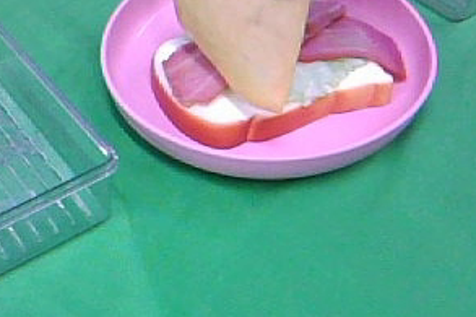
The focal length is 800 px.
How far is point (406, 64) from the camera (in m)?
0.518
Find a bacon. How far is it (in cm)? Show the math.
Pixel: (351, 38)
Endpoints: (314, 36), (400, 54)
Span in pixels = √((400 − 314)² + (54 − 36)²) = 88 px
Physical span ≈ 5.8 cm
Depth = focal length × physical span / span in pixels = 800 × 5.8 / 88 = 52.7 cm
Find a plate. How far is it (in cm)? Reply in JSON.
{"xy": [337, 140], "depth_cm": 49.4}
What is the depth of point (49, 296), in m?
0.434
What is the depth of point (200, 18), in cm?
49.2
